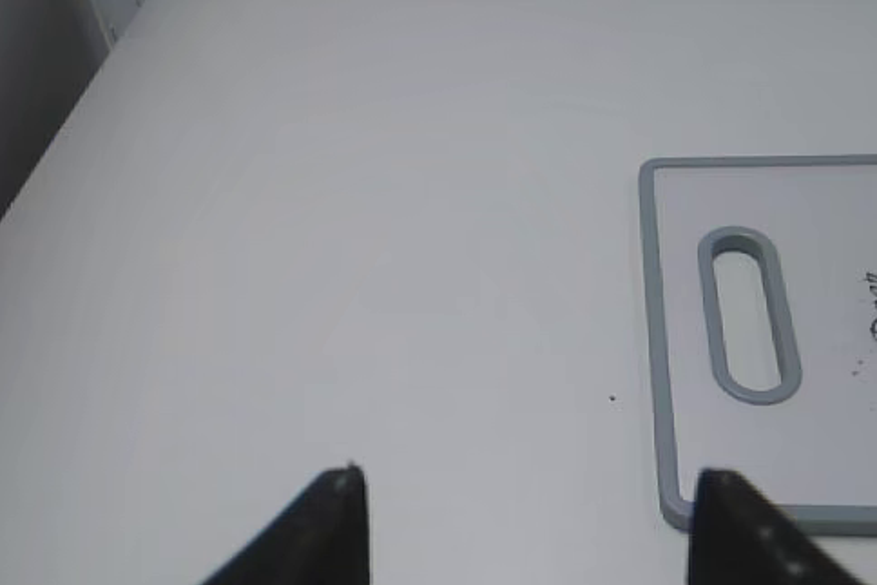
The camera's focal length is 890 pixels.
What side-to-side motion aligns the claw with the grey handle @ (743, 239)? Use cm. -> 12 right
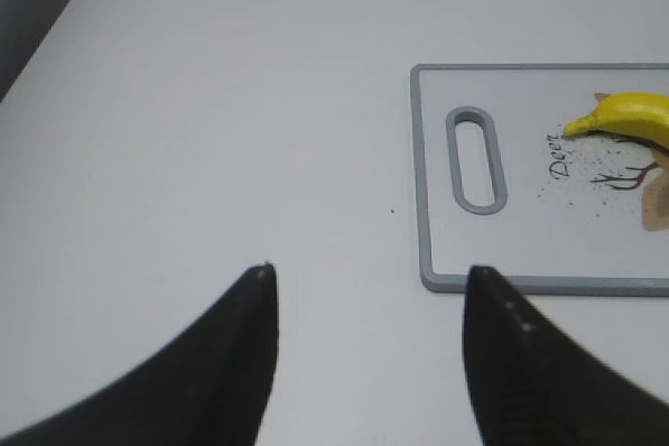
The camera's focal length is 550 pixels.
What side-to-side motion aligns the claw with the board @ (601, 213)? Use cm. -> 17 right
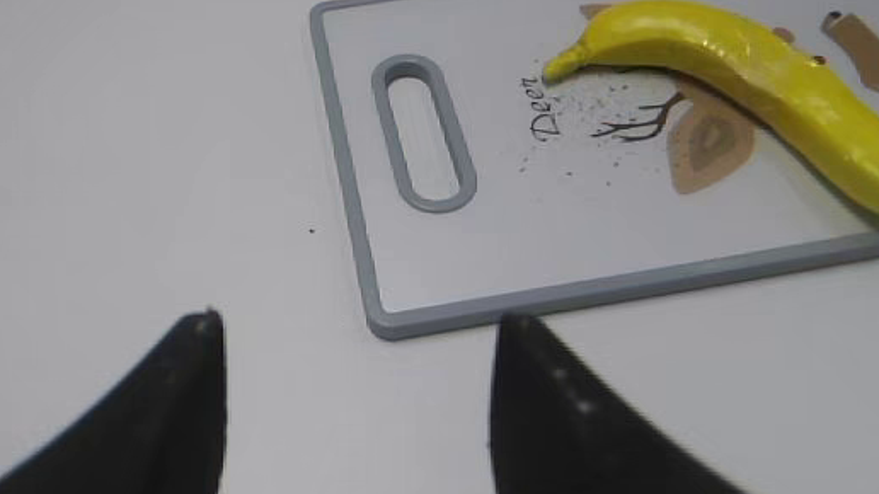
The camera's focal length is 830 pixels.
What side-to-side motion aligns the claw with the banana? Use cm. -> 21 right
